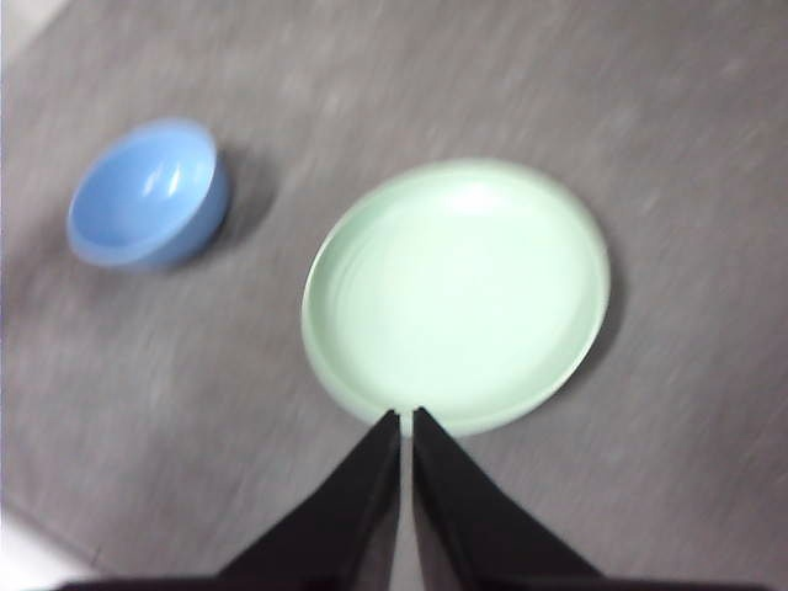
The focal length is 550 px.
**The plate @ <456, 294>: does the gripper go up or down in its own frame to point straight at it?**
Down.

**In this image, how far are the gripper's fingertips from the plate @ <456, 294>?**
10 in.

